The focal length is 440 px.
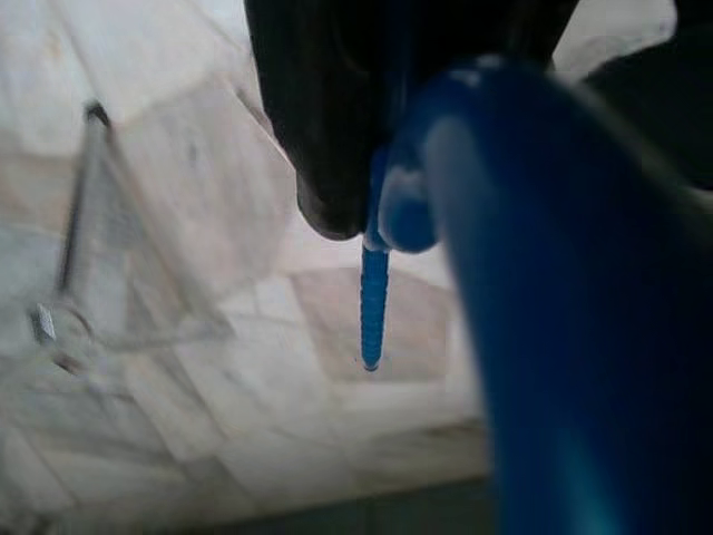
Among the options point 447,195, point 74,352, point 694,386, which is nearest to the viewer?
point 694,386

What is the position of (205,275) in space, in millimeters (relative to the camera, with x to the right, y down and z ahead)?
(-278, 4, 812)

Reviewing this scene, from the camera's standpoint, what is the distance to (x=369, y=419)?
3.140ft

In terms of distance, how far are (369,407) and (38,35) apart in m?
0.85

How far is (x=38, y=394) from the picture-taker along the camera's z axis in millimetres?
926

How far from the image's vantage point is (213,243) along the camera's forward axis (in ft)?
2.58

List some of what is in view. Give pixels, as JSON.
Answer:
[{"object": "blue hanger", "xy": [524, 290]}]

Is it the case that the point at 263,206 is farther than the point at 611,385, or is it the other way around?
the point at 263,206

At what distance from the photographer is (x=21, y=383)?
91.5 cm

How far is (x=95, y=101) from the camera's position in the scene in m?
0.68

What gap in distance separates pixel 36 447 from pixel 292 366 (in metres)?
0.64

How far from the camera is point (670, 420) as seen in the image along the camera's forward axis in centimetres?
5.2

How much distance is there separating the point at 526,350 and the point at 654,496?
0.02 meters

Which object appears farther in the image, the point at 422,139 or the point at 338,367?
the point at 338,367

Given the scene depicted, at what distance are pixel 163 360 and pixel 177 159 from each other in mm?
406

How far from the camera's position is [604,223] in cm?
6.1

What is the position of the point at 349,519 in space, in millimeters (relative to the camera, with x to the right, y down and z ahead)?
(-13, 423, 756)

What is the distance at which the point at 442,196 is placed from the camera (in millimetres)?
78
